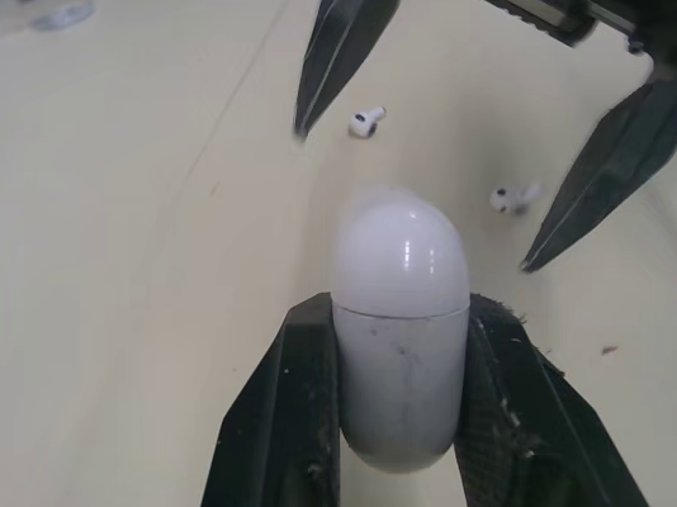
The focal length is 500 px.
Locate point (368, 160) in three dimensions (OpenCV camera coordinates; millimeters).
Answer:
(19, -60, 322)

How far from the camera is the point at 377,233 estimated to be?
0.244 feet

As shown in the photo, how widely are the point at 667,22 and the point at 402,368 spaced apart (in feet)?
0.408

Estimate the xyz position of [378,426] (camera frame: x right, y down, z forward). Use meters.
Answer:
(0.006, 0.026, 0.073)

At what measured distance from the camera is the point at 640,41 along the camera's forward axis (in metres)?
0.132

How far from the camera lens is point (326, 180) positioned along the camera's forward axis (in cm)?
31.5

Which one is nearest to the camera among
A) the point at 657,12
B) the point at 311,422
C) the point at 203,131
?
the point at 311,422

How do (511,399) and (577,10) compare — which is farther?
(577,10)

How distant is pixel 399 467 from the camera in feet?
0.251

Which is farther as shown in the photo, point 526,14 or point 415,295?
point 526,14

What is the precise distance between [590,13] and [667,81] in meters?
0.034

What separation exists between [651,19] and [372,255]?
117 millimetres

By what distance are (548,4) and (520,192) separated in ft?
0.456

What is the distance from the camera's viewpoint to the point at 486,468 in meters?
0.066

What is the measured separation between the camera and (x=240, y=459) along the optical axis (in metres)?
0.060

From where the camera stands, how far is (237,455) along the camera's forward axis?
0.197 feet

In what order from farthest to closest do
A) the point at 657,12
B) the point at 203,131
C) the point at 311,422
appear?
the point at 203,131 → the point at 657,12 → the point at 311,422

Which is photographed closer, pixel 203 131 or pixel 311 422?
pixel 311 422

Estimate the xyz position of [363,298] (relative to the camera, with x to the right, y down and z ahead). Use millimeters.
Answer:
(4, 7, 72)

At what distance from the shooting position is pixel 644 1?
13.1cm

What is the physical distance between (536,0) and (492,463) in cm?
13.5

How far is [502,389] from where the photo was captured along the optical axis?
63 millimetres
